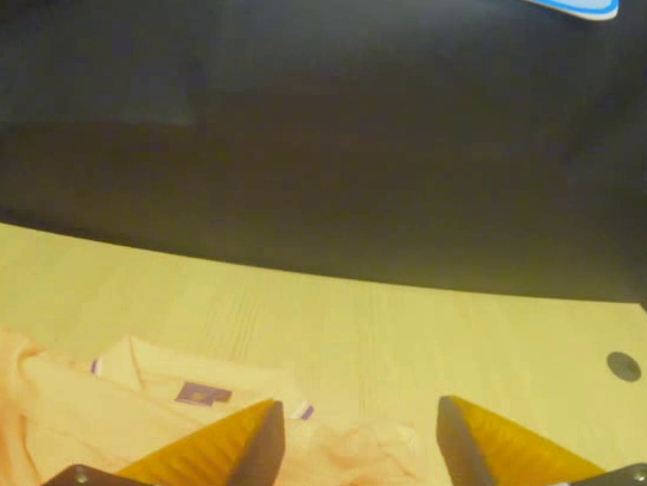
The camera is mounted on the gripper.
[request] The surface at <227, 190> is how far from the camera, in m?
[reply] ~0.360m
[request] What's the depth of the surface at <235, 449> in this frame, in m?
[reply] ~0.101m
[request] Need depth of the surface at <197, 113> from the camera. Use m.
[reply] ~0.315m
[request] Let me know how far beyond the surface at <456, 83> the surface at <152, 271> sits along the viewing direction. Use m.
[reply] ~0.096m
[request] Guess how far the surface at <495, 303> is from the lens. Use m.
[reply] ~0.402m
